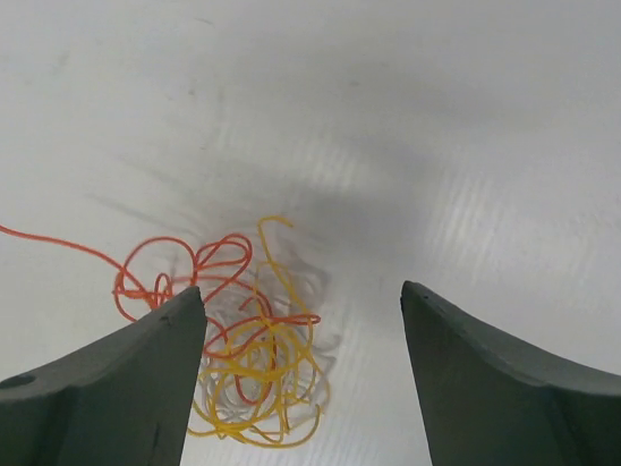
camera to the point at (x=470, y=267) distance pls About 226 millimeters from the camera.
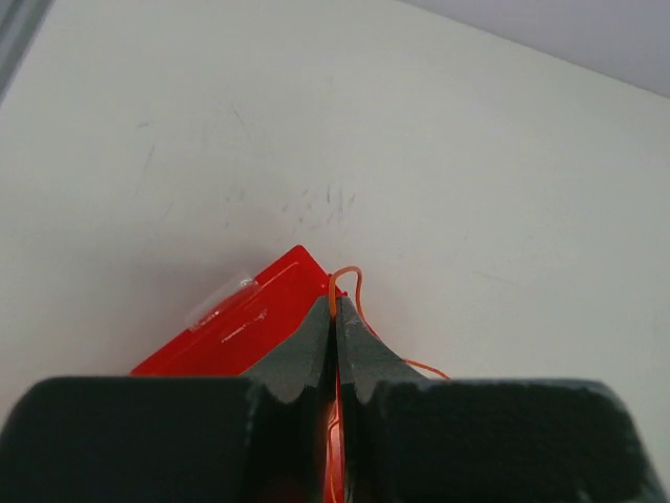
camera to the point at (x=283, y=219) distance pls About 332 millimeters from the camera.
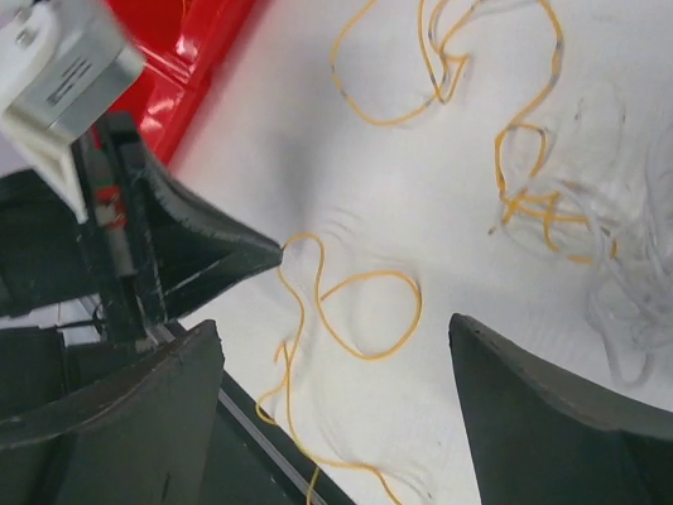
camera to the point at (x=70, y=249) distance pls About 208 millimeters from the camera.
